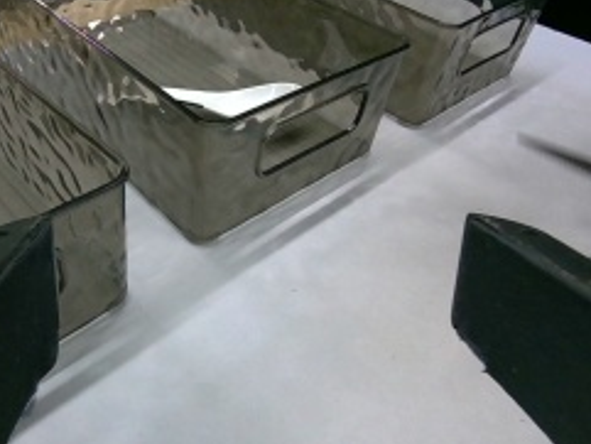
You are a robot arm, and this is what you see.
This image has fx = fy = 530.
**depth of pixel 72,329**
Maybe 8.6 in.

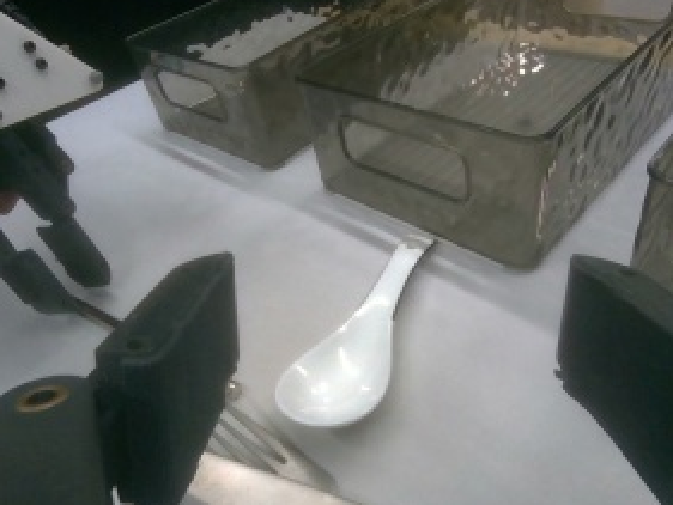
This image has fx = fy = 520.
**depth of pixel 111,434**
Maybe 2.6 in.

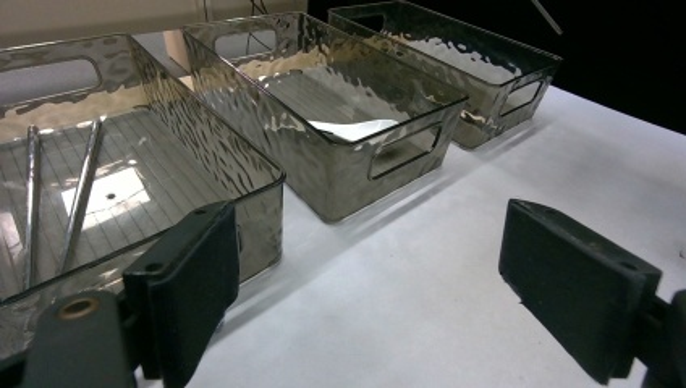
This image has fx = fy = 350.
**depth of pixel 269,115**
Maybe 11.1 in.

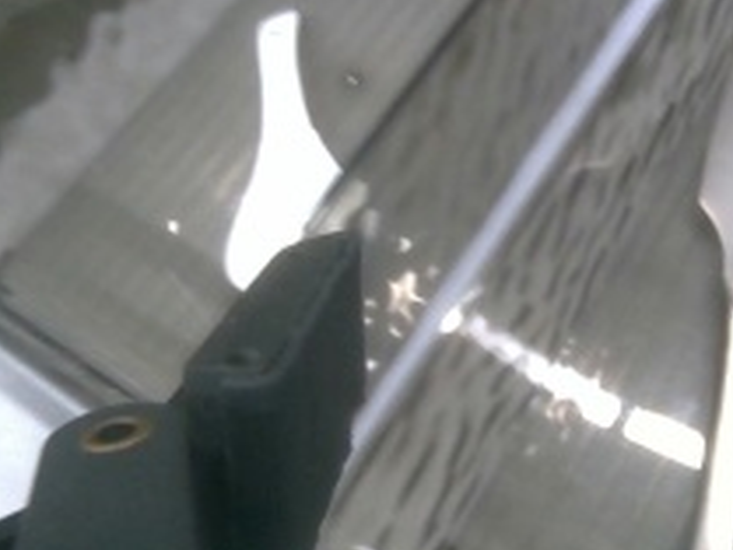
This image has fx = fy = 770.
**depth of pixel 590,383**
Maybe 8.1 in.

